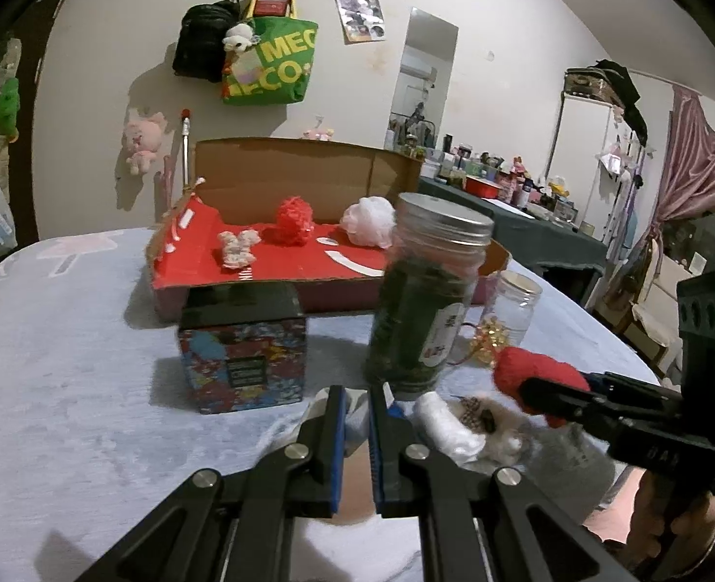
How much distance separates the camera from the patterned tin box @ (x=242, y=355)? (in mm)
That's 144 mm.
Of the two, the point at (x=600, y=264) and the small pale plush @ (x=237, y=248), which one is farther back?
Probably the point at (x=600, y=264).
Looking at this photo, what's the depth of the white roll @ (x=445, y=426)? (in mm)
Roughly 146 mm from the viewpoint.
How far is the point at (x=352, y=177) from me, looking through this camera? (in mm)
About 466 mm from the camera.
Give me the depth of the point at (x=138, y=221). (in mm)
1050 mm.
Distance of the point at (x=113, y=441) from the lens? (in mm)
114 mm or so.
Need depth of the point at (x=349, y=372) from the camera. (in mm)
209 mm, roughly.
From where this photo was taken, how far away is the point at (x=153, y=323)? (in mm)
209 mm, roughly.
